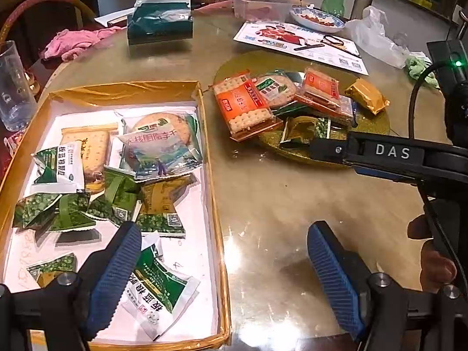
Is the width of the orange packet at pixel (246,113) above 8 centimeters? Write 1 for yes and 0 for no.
0
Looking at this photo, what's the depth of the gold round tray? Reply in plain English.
Close to 50.0 centimeters.
